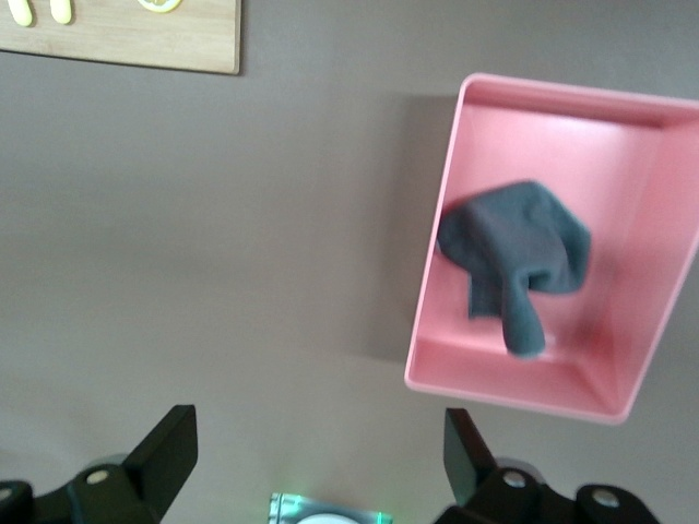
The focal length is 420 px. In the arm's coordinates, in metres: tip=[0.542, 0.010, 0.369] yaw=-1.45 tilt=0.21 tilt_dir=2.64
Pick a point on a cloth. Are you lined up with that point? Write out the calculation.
Cloth: pixel (519, 251)
Spot straight below the gripper: (376, 227)
Error right in the picture ≈ 0.152 m
Error up in the picture ≈ -0.009 m
Picture right, in the arm's axes = (cos(yaw), sin(yaw)) = (cos(-1.45), sin(-1.45)) = (0.121, -0.993)
Picture up, in the arm's axes = (-sin(yaw), cos(yaw)) = (0.993, 0.121)
Move = error right × picture right + error up × picture up = 0.152 × (0.121, -0.993) + (-0.009) × (0.993, 0.121) = (0.009, -0.152) m
Target = tip + move = (0.542, 0.010) + (0.009, -0.152) = (0.551, -0.142) m
Distance to move = √(0.009² + (-0.152)²) = 0.152 m
Lined up (within 0.02 m)? 0.152 ≥ 0.02, so no
